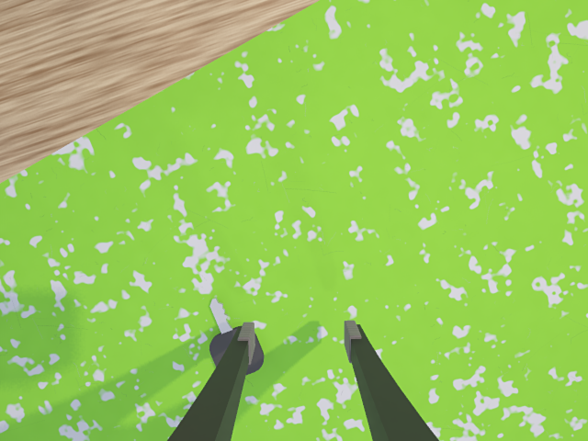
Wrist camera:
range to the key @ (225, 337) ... 18.8 centimetres
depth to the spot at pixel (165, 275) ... 18.7 centimetres
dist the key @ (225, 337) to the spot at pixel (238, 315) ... 1.4 centimetres
